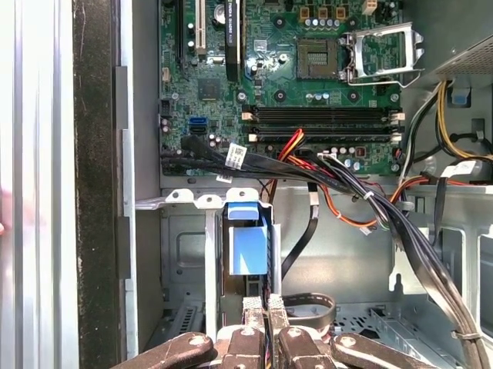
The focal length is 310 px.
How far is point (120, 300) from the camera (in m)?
0.15
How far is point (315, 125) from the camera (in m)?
0.31
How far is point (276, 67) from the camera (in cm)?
30.7
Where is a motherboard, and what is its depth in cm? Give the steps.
Pixel: (254, 69)
Edges: (160, 87), (400, 87)
Size in the image = 400 − 160 = 240 px
True size ≈ 24.3 cm
Distance from the camera = focal length × true size ÷ size in the image = 310 × 24.3 ÷ 240 = 31.4 cm
